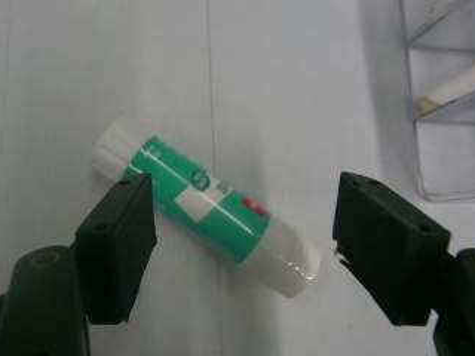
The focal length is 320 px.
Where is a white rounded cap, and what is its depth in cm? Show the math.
Location: (282, 261)
Edge pixels: (258, 242), (312, 278)
Span in pixels = sqrt((312 - 258)^2 + (278 - 242)^2) = 65 px
True span: about 2.5 cm
Depth = focal length * true span / span in pixels = 320 * 2.5 / 65 = 12.3 cm
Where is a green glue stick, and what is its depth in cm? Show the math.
Location: (196, 198)
Edge pixels: (103, 137), (312, 278)
Span in pixels = sqrt((312 - 103)^2 + (278 - 137)^2) = 252 px
True span: about 9.5 cm
Depth = focal length * true span / span in pixels = 320 * 9.5 / 252 = 12.1 cm
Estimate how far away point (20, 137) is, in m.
0.138
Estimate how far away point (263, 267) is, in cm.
12.3
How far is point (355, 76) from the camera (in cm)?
16.5
